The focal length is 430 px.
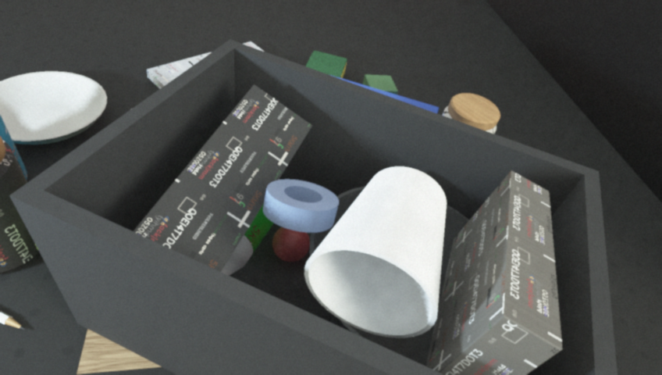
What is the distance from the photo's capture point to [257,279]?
450 millimetres

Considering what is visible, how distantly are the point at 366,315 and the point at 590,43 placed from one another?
2.459 ft

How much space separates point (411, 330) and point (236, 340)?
11.5 centimetres

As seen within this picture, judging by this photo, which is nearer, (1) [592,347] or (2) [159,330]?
(1) [592,347]

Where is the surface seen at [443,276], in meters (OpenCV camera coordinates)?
(0.112, 0.088, 0.430)

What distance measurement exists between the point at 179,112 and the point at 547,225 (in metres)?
0.32

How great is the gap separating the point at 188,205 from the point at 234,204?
0.04 meters

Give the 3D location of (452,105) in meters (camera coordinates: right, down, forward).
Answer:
(0.155, -0.105, 0.553)

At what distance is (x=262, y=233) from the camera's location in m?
0.46

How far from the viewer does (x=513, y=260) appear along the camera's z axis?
270mm

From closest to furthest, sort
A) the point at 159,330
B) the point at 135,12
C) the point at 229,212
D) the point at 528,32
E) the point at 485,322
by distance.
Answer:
the point at 485,322, the point at 159,330, the point at 229,212, the point at 135,12, the point at 528,32

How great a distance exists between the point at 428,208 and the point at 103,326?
29.1 cm

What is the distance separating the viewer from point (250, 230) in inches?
17.28

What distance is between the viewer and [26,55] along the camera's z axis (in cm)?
66.5

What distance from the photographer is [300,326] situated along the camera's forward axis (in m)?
0.24

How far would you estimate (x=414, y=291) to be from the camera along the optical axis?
31.0cm

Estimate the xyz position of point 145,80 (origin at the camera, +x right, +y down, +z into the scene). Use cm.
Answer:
(-28.5, -16.5, 66.7)

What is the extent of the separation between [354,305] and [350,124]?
200 millimetres

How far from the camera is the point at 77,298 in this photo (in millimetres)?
348

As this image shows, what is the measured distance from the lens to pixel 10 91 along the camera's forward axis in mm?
571

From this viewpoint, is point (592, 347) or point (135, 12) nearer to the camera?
point (592, 347)

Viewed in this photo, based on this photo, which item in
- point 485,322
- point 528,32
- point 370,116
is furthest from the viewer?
point 528,32
